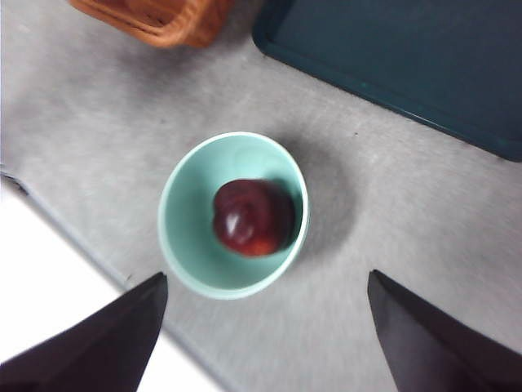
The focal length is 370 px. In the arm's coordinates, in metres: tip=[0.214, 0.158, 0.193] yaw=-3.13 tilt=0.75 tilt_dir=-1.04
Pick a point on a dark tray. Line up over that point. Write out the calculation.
Dark tray: pixel (439, 63)
Spot straight below the gripper: (362, 289)
Offset right in the picture: about 0.068 m
Offset up in the picture: about 0.168 m
Picture right, in the arm's axes = (cos(yaw), sin(yaw)) = (cos(-3.13), sin(-3.13)) = (-1.000, -0.012)
Picture up, in the arm's axes = (-sin(yaw), cos(yaw)) = (0.012, -1.000)
Move = offset right * picture right + offset up * picture up = 0.068 * (-1.000, -0.012) + 0.168 * (0.012, -1.000) = (-0.066, -0.169) m
Target = tip + move = (0.214, 0.158) + (-0.066, -0.169) = (0.148, -0.011) m
Length of the move = sqrt((-0.066)^2 + (-0.169)^2) = 0.181 m
Lined up to begin with (within 0.02 m)? 0.181 >= 0.02, so no
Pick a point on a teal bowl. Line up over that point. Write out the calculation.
Teal bowl: pixel (210, 269)
Spot straight below the gripper: (362, 289)
Offset right in the picture: about -0.113 m
Offset up in the picture: about 0.014 m
Picture right, in the arm's axes = (cos(yaw), sin(yaw)) = (cos(-3.13), sin(-3.13)) = (-1.000, -0.012)
Picture up, in the arm's axes = (-sin(yaw), cos(yaw)) = (0.012, -1.000)
Move = offset right * picture right + offset up * picture up = -0.113 * (-1.000, -0.012) + 0.014 * (0.012, -1.000) = (0.113, -0.013) m
Target = tip + move = (0.214, 0.158) + (0.113, -0.013) = (0.327, 0.145) m
Length of the move = sqrt(0.113^2 + (-0.013)^2) = 0.114 m
Lined up to begin with (within 0.02 m)? 0.114 >= 0.02, so no
